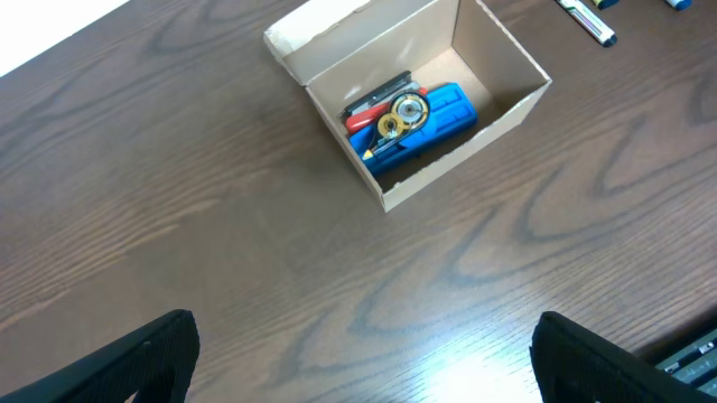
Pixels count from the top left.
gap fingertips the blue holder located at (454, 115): 37 cm.
